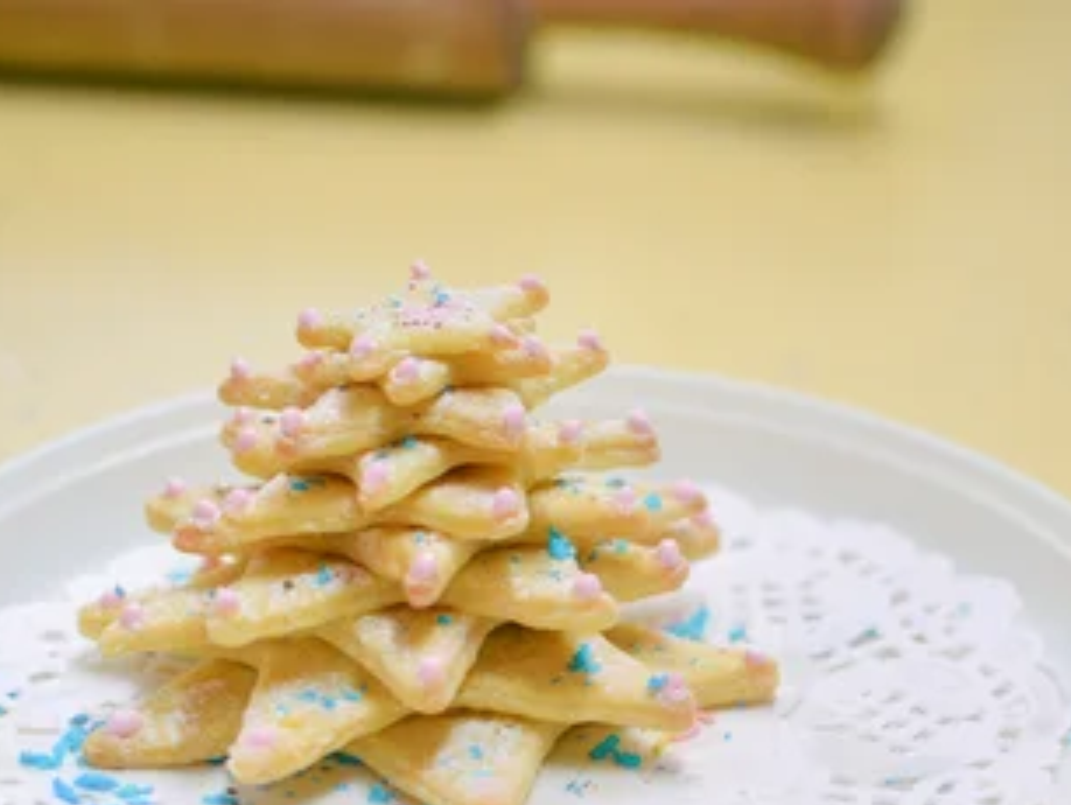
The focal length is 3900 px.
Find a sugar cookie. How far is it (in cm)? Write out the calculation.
Position in the image: (421, 572)
Opposite edges: (78, 614), (715, 544)
Span in the image = sqrt((715 - 78)**2 + (614 - 544)**2) = 641 px
Real span ~ 8.1 cm
Distance = focal length * real span / span in the image = 3900 * 8.1 / 641 = 49.3 cm
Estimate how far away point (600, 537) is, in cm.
50.6
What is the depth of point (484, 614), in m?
0.495
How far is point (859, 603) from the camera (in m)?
0.543
